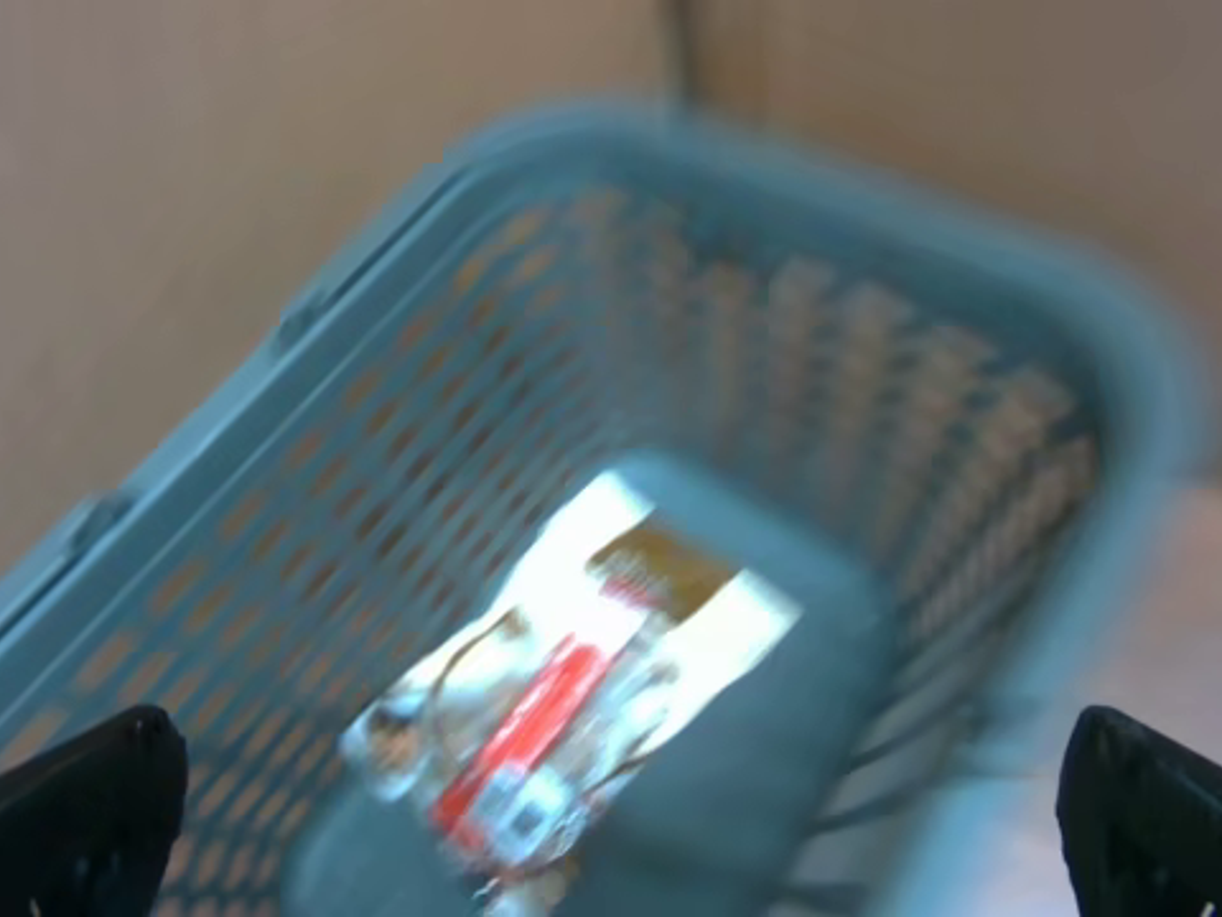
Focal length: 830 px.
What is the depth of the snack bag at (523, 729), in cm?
47.3
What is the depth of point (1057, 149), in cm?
45.2
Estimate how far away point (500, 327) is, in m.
0.414
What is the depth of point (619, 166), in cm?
36.0
